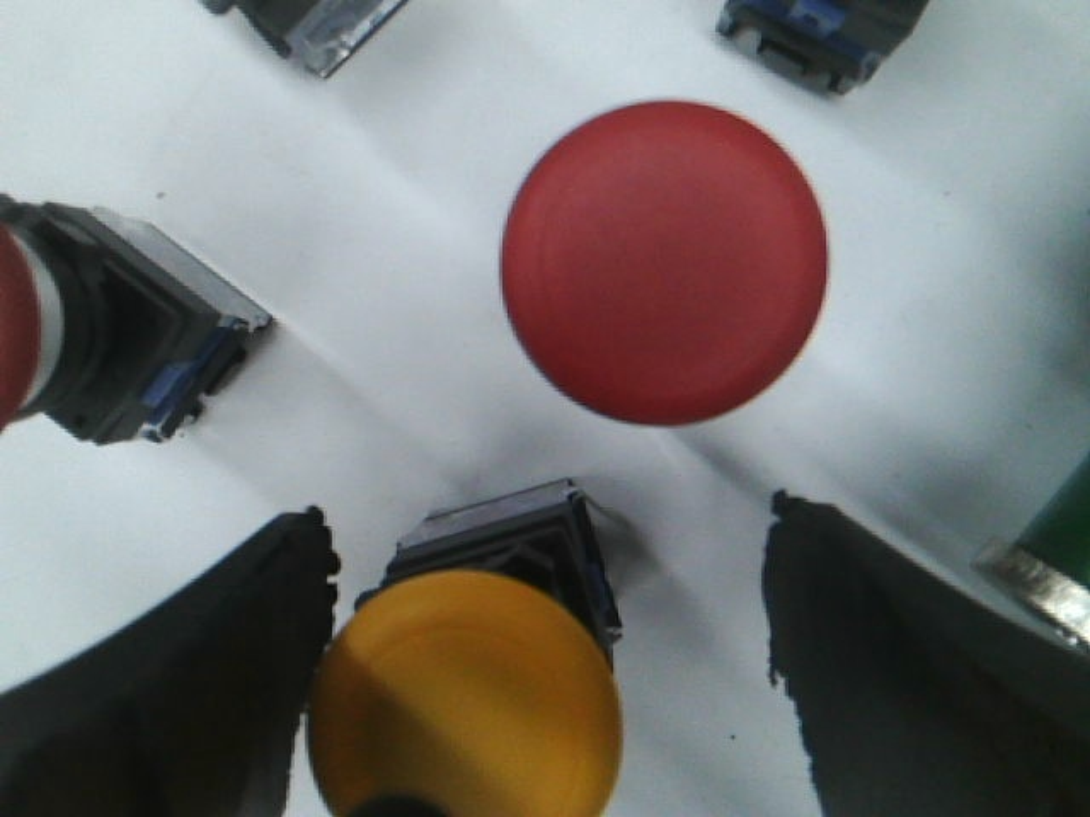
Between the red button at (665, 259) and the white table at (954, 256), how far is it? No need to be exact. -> 99 mm
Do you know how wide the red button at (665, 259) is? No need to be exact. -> 38 mm
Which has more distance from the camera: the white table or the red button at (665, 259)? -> the white table
